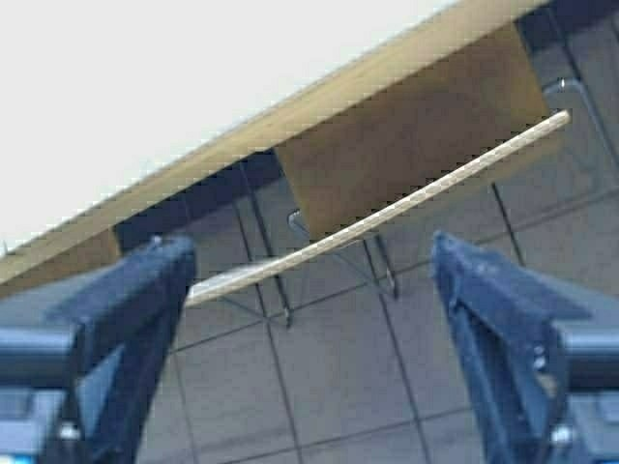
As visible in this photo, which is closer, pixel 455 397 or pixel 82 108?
pixel 82 108

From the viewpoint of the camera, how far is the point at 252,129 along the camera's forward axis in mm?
560

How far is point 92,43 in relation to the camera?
0.607 m

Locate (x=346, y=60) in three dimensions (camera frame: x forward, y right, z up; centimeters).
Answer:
(49.1, 1.0, 12.4)

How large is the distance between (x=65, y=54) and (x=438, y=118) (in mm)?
436

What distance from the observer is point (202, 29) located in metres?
0.546

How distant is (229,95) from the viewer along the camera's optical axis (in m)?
0.532

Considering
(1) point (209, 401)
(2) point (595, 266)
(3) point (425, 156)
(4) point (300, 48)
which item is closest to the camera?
(4) point (300, 48)

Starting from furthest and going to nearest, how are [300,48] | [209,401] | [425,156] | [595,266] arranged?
[209,401] > [595,266] > [425,156] > [300,48]

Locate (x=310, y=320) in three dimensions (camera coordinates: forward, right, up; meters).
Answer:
(1.284, -0.049, -0.215)

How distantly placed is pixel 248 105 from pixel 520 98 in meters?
0.372

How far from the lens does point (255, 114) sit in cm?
52.9

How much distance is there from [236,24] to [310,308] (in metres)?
0.835

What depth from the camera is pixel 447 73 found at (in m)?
0.776

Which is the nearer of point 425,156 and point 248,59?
point 248,59

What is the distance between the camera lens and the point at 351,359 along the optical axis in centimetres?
124.3

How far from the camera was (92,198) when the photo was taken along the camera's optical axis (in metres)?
0.603

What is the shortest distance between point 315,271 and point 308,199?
427mm

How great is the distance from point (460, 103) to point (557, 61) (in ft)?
1.393

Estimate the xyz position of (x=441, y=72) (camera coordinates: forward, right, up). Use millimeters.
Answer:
(778, 134, 181)

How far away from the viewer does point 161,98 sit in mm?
567

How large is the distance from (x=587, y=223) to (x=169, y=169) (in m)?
0.757
